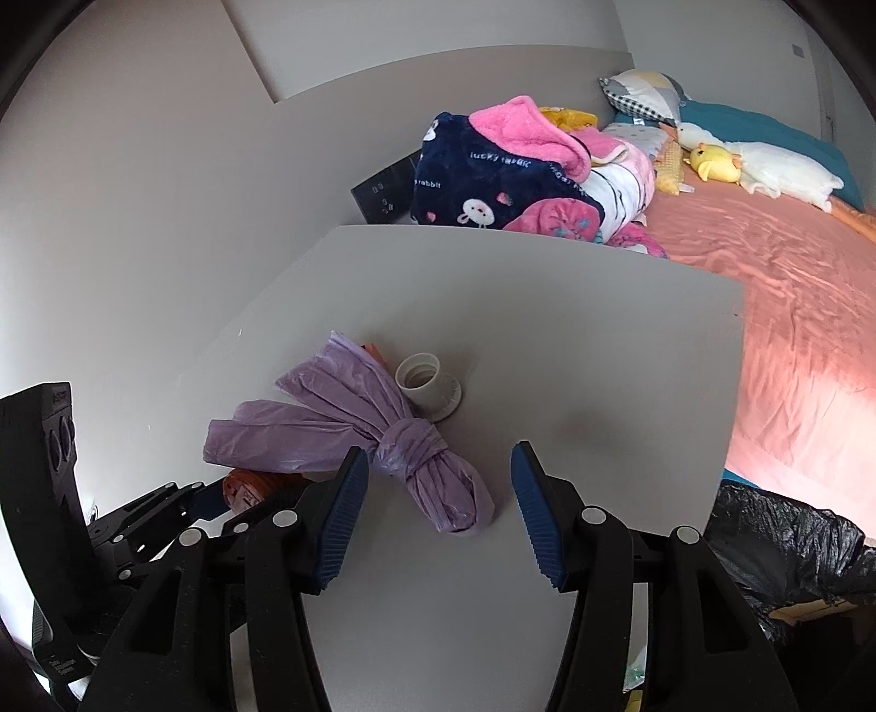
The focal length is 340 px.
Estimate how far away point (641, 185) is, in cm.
54.6
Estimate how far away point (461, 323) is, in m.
0.22
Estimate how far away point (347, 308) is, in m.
0.29
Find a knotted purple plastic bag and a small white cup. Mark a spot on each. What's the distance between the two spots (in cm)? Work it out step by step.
Knotted purple plastic bag: pixel (354, 401), depth ≈ 16.8 cm
Small white cup: pixel (436, 394), depth ≈ 16.8 cm
Gap across the image ≈ 4.2 cm
Depth gap = 16.8 - 16.8 = 0.0 cm
Distance = √(gap across the image² + depth gap²) = √(4.2² + 0.0²) = 4.2 cm
